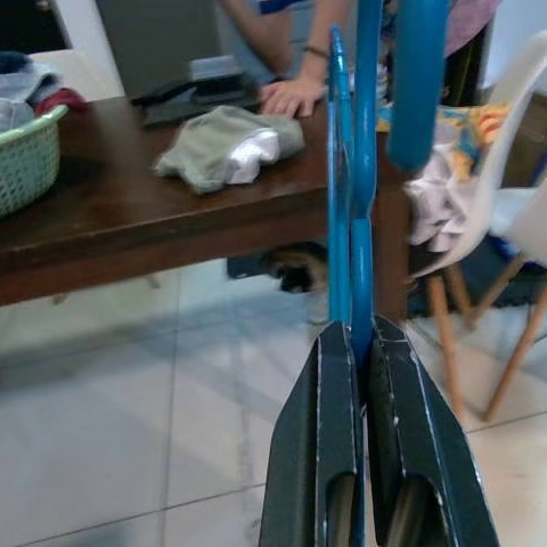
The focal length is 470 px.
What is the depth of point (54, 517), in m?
0.916
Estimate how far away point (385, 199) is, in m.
0.541
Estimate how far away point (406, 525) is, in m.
0.068
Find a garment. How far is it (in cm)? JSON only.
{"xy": [219, 148], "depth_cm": 51.9}
